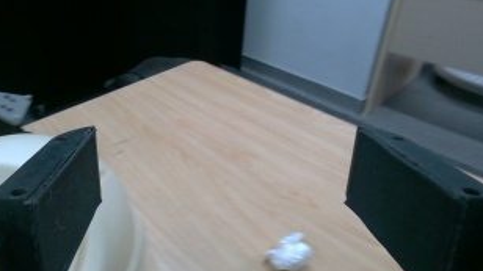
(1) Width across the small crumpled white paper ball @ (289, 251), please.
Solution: 3.7 cm
